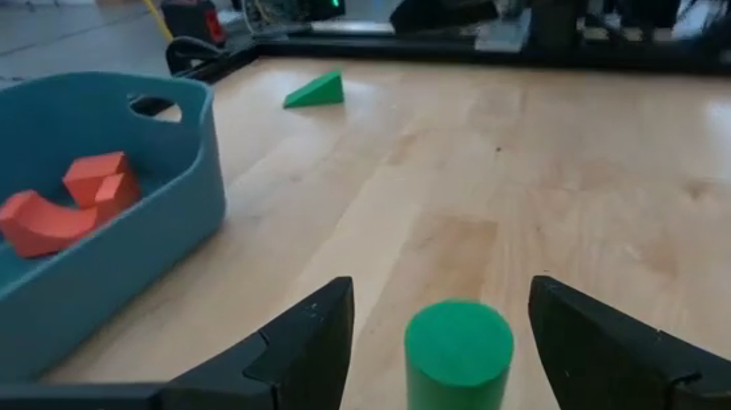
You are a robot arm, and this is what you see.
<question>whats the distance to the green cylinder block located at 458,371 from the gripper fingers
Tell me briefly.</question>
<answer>Straight-line range from the fingertips to the green cylinder block located at 458,371: 0.7 in.</answer>
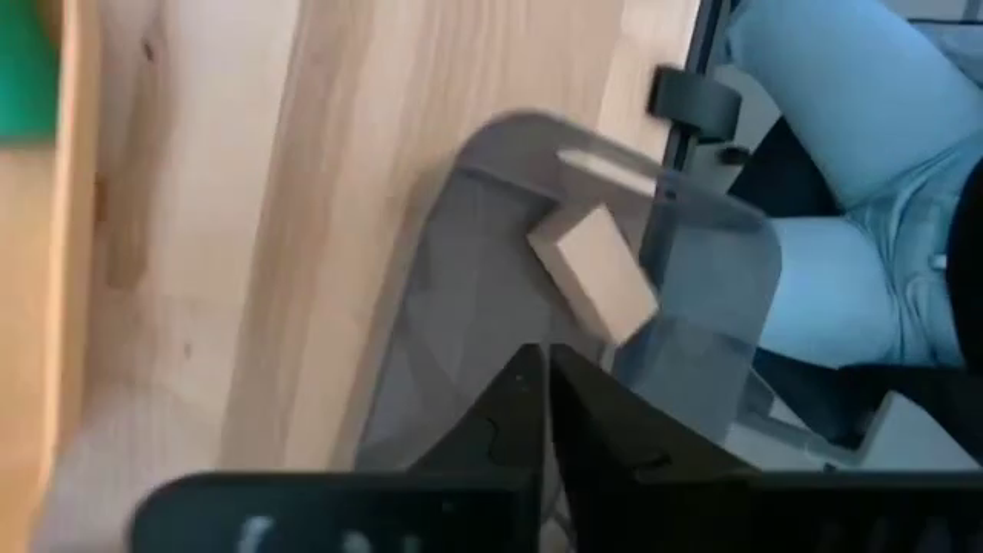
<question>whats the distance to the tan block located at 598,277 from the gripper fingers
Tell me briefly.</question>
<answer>Straight-line range from the fingertips to the tan block located at 598,277: 4.6 in.</answer>
